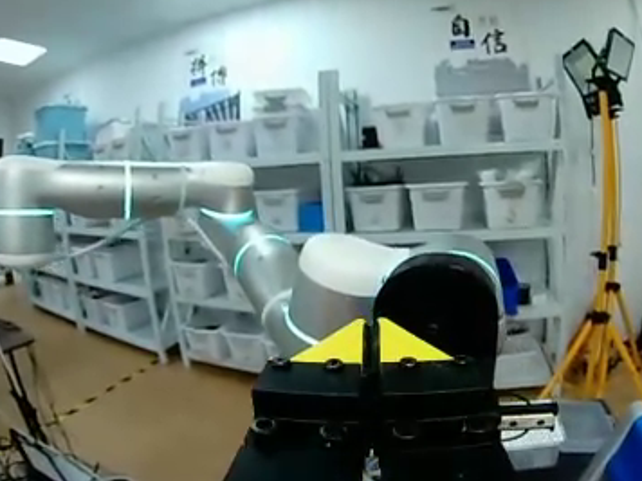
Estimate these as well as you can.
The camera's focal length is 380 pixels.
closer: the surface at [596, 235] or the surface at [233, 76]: The surface at [596, 235]
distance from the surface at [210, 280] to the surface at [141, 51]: 2.23 m
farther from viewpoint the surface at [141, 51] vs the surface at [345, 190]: The surface at [141, 51]
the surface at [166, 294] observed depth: 2.74 m
